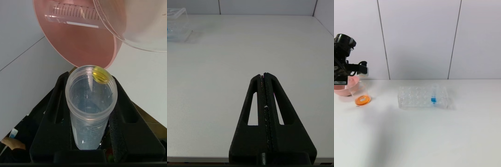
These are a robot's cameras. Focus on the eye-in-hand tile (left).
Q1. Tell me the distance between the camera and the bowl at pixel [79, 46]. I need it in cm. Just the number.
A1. 28

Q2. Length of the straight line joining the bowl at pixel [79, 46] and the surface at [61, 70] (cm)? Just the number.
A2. 45

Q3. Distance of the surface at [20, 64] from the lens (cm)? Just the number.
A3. 41

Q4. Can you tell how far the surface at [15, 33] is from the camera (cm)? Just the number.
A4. 32

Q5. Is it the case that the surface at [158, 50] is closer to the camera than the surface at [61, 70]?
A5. yep

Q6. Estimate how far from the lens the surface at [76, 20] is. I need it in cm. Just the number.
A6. 22

